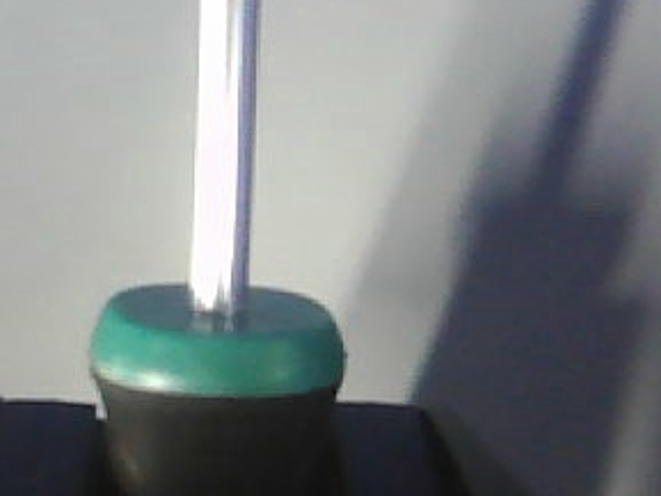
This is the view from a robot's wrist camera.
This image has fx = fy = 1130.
> distance camera the tray at pixel (632,17)
18.8 cm.
> What's the 3D distance the tray at pixel (632,17) to the spot at (563,202)?
3.3 cm.
> Tell me the distance between the camera and the spot at (563,202).
18.2 cm.
> Depth estimate for the spot at (447,449), please.
10.3 cm.
> Range to the spot at (88,373)?
20.1 cm.
